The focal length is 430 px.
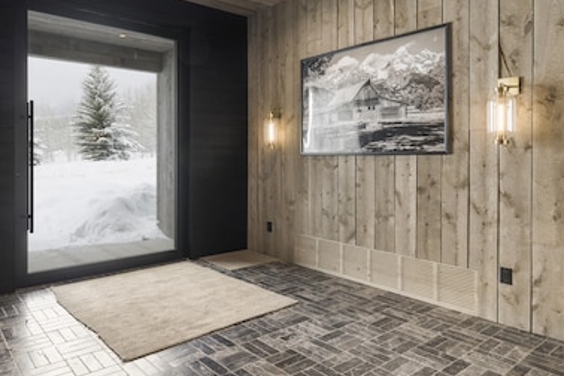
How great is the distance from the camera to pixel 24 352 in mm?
2752

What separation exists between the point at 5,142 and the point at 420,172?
12.6ft

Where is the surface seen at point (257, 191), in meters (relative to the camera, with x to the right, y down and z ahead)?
(-0.35, 0.04, 5.75)

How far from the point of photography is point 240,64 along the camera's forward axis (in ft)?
18.6

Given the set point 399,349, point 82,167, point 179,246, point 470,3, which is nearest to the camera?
point 399,349

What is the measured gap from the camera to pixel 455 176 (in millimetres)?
3783

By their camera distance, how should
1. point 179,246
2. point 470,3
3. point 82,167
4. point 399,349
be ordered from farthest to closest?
point 179,246, point 82,167, point 470,3, point 399,349

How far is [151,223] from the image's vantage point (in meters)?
5.14

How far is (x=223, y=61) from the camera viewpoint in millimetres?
5464

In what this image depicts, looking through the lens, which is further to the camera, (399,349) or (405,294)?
(405,294)

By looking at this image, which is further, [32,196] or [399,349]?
[32,196]

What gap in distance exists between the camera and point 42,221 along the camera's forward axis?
166 inches

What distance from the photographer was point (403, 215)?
4.15m

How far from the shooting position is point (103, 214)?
4.71m

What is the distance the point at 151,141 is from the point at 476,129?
11.3ft

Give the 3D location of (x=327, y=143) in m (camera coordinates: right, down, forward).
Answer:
(0.48, -0.50, 4.77)

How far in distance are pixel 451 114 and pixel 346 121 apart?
1090 millimetres

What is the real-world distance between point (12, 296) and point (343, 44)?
409 cm

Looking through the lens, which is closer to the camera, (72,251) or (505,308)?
(505,308)

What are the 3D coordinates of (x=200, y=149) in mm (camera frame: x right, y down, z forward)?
(-1039, -487, 5299)

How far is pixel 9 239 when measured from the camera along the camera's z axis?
3.82 meters

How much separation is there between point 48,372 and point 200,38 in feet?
13.2

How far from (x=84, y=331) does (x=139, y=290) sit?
94 centimetres
